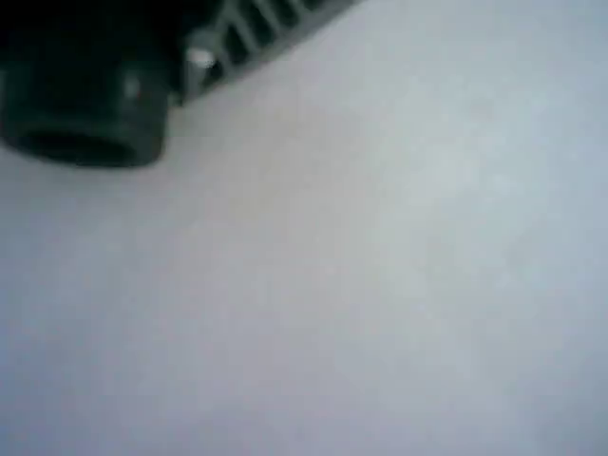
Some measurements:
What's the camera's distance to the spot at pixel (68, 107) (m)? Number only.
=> 0.078
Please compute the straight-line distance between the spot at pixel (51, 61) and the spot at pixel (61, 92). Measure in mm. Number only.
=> 6
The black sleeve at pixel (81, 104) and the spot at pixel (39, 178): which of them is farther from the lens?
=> spot at pixel (39, 178)
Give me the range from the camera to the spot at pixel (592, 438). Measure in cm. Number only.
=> 16.2
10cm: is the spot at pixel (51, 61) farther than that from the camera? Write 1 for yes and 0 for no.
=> 0
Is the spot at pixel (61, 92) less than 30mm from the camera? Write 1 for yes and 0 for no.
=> 0
